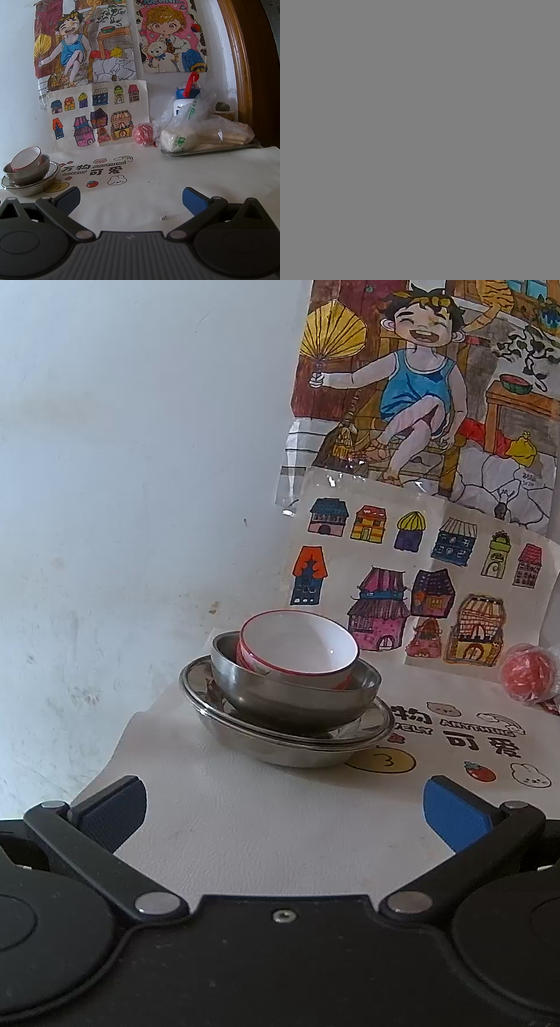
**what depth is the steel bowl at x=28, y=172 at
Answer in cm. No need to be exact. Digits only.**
27

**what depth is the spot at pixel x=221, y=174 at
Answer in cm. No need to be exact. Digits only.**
29

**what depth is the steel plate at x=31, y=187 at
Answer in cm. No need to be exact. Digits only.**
26

